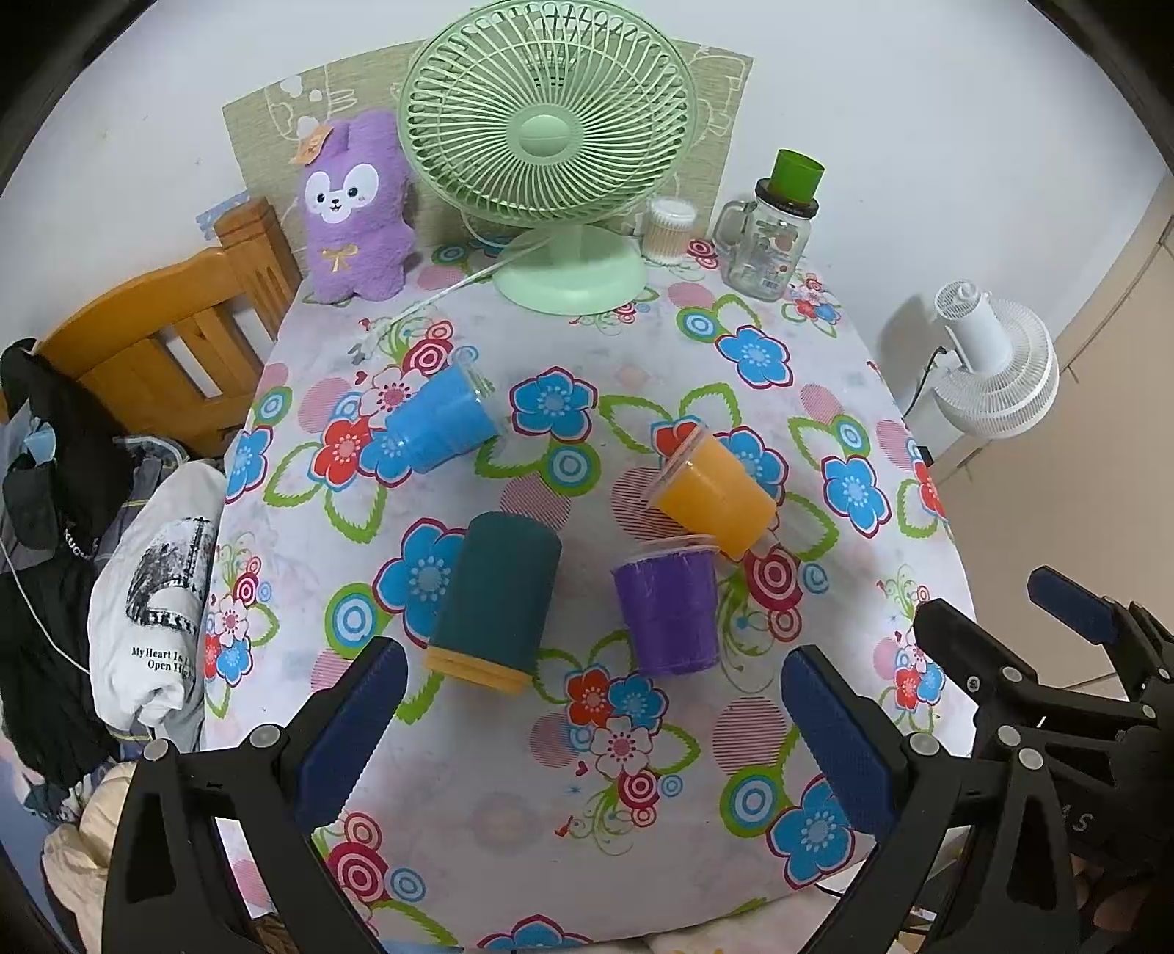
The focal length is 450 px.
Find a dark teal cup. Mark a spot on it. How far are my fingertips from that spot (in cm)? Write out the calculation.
Where the fingertips would meet: pixel (590, 628), depth ~ 13.1 cm
Dark teal cup: pixel (497, 597), depth ~ 25.9 cm
Forward = object depth - fingertip depth = 25.9 - 13.1 = 12.8 cm
Right of the fingertips ~ -5.5 cm
Down from the fingertips ~ 1.6 cm
Total distance = sqrt(forward**2 + right**2 + down**2) = sqrt(12.8**2 + (-5.5)**2 + 1.6**2) = 14.0 cm
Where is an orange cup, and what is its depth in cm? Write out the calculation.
Location: (716, 499)
Edge pixels: (685, 530), (743, 465)
Span in pixels = sqrt((743 - 685)**2 + (530 - 465)**2) = 87 px
Physical span ~ 6.1 cm
Distance from the camera = focal length * physical span / span in pixels = 450 * 6.1 / 87 = 31.6 cm
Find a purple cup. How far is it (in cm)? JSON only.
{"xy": [668, 612], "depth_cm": 25.5}
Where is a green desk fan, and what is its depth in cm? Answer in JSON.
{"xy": [546, 139], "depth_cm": 22.6}
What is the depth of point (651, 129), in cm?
22.5
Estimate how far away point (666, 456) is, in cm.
36.8
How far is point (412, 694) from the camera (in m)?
0.275
